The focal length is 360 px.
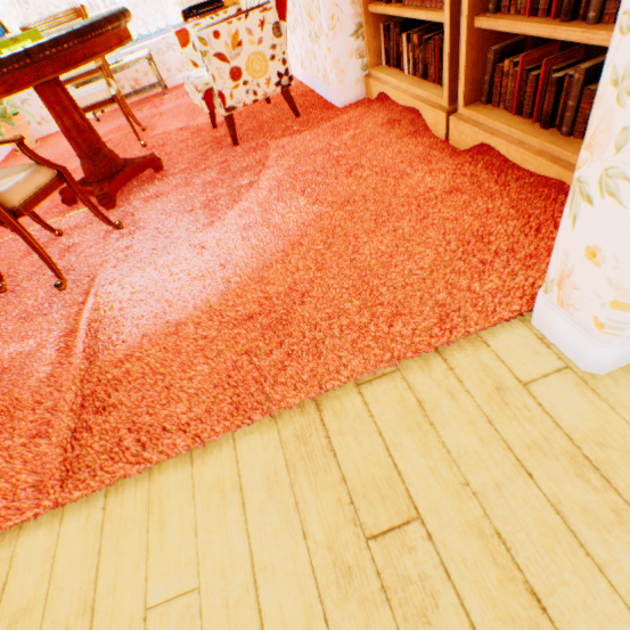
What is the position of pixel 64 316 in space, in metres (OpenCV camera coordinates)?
(-1.52, 0.01, 2.18)

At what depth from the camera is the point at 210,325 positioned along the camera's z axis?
1839mm

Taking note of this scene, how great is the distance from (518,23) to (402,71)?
138 cm

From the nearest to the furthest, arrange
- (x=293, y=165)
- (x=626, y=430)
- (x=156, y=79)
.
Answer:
(x=626, y=430) < (x=293, y=165) < (x=156, y=79)

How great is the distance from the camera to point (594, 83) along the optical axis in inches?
62.8

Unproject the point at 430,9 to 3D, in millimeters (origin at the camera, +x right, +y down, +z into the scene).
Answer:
(714, -1902, 2304)

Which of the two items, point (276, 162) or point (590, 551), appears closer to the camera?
point (590, 551)

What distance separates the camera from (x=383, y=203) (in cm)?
219

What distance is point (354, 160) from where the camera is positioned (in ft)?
8.73

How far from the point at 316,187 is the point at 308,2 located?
6.41ft

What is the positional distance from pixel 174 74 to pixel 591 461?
288 inches

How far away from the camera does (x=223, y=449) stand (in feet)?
4.47

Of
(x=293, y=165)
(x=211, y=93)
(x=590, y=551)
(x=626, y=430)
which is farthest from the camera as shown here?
(x=211, y=93)

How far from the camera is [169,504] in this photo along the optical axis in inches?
49.9

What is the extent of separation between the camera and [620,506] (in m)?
0.97

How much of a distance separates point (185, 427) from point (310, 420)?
1.70 feet

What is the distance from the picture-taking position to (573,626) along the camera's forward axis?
84cm

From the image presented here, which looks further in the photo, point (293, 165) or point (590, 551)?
point (293, 165)

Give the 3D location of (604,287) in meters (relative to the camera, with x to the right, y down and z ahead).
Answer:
(0.82, -0.08, 1.04)

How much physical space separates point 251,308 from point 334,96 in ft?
8.72

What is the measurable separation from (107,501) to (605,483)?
1616 millimetres

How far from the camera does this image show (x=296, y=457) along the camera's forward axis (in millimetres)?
1273

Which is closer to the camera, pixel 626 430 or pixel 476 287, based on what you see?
pixel 626 430
